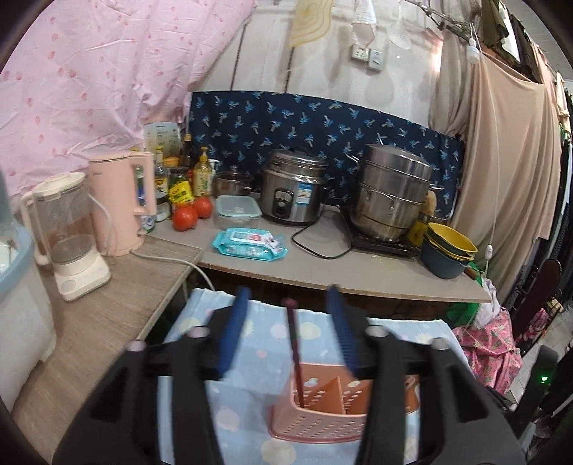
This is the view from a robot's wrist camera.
Q1. How far is point column 216, row 402 from point column 415, row 164, in mm?
A1. Approximately 794 mm.

Q2. In terms of distance from the camera, does point column 270, row 365 exceed point column 366, row 357?
A2. yep

Q3. Please determine whether point column 263, row 87 is closer to the camera than point column 365, row 352.
A3. nope

Q4. Determine whether point column 442, row 102 is positioned at a distance of less than 300 mm from the camera.
A4. nope

Q5. How far does the camera sit from point column 415, row 164, in mm?
A5. Depth: 603 mm.

